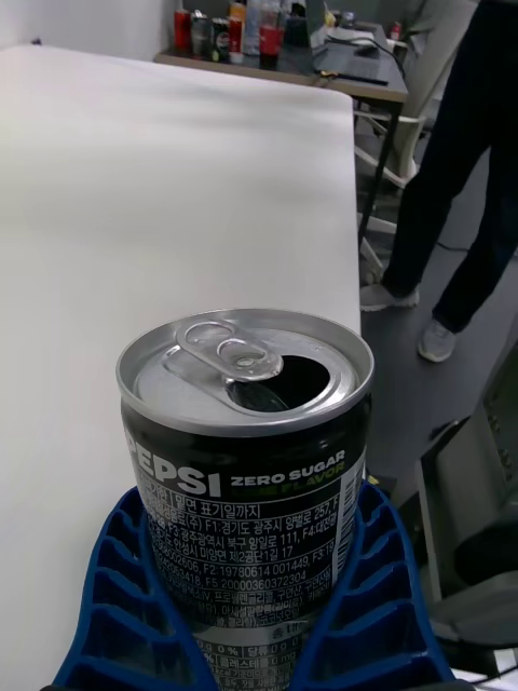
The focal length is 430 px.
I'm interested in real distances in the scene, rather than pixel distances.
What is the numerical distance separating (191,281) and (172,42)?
5.007 ft

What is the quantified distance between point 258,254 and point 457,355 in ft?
4.487

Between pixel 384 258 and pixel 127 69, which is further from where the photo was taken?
pixel 384 258

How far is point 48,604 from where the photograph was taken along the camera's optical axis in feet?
0.505

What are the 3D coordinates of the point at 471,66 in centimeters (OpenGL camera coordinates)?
(53.3, 70.0, -104.7)

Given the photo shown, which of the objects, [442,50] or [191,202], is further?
[442,50]

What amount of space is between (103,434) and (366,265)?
67.04 inches

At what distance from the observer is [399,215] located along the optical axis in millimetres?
1438

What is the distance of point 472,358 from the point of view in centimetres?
149.0

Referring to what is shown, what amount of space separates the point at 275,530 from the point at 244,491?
0.012 meters

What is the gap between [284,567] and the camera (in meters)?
0.087

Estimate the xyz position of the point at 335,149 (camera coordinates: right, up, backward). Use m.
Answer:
(0.097, 0.246, -0.525)

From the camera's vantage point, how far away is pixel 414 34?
2.072 m

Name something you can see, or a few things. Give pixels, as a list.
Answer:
- can (248,465)

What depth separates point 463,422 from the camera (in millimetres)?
434

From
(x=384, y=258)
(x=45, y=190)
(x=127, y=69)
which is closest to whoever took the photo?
(x=45, y=190)

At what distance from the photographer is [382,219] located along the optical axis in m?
1.918

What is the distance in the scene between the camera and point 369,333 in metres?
1.578
